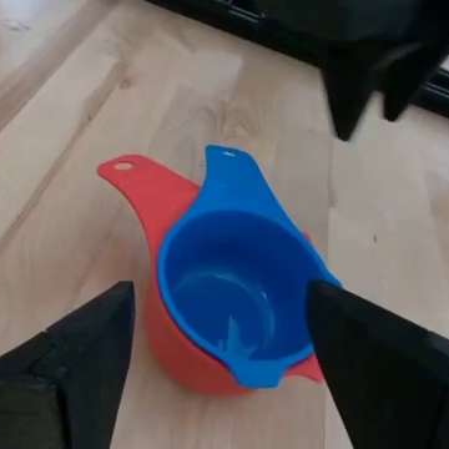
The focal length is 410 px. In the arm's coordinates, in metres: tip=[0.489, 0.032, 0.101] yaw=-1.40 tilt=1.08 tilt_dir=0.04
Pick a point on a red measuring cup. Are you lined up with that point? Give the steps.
Red measuring cup: pixel (181, 359)
Spot straight below the gripper: (149, 410)
Error right in the image ≈ 0.009 m
Error up in the image ≈ 0.015 m
Image right, in the arm's axes = (cos(yaw), sin(yaw)) = (cos(-1.40), sin(-1.40)) = (0.170, -0.985)
Image up, in the arm's axes = (-sin(yaw), cos(yaw)) = (0.985, 0.170)
Move = error right × image right + error up × image up = 0.009 × (0.170, -0.985) + 0.015 × (0.985, 0.170) = (0.016, -0.006) m
New position = tip + move = (0.489, 0.032) + (0.016, -0.006) = (0.505, 0.026) m
Length of the move = √(0.016² + (-0.006)²) = 0.017 m
Lined up (within 0.02 m)? 0.017 < 0.02, so yes
